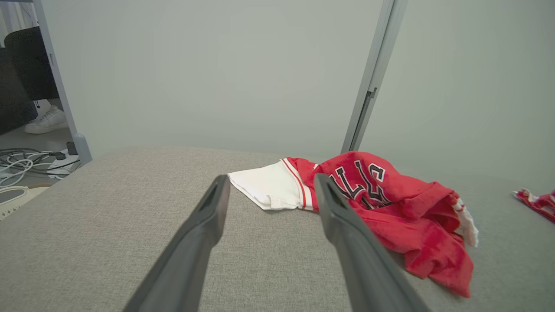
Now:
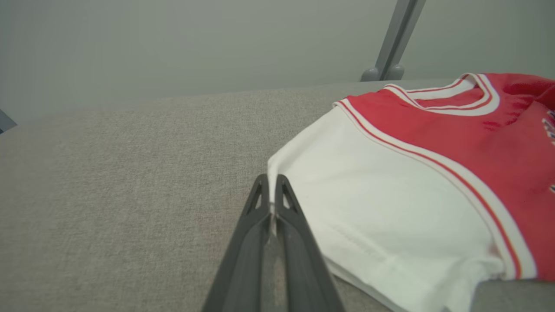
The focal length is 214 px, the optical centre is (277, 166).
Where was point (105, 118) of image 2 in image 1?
[187, 149]
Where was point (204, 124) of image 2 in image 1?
[235, 158]
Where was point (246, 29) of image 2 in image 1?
[262, 124]
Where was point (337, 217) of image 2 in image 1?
[283, 186]
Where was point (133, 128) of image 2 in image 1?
[202, 155]
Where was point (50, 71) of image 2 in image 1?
[136, 125]
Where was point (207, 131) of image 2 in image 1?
[236, 160]
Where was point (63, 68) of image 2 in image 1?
[146, 125]
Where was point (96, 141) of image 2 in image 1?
[185, 156]
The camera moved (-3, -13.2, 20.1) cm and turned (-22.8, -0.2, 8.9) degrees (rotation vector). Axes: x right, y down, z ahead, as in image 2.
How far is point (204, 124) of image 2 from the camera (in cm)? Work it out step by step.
Same point in image 1: (235, 158)
Lens distortion: small
With the camera's turn undone = (235, 158) rotated by (22.8, 0.2, -8.9) degrees = (224, 75)
Shift in y = 75 − 124 = -49 px
Pixels from centre = 75 − 166 = -91 px
Depth = (focal length × move down − pixels from centre × move ahead) / shift = (214 × (-13.2) − (-91) × 20.1) / (-49) = (-2824.8 − (-1829.1)) / (-49) = -995.7 / (-49) = 20.3 cm
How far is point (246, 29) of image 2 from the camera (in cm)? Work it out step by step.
Same point in image 1: (262, 124)
Lens distortion: small
With the camera's turn undone = (262, 124) rotated by (22.8, 0.2, -8.9) degrees = (245, 26)
Shift in y = 26 − 29 = -3 px, too small to triangulate
Depth ≈ 42.7 cm
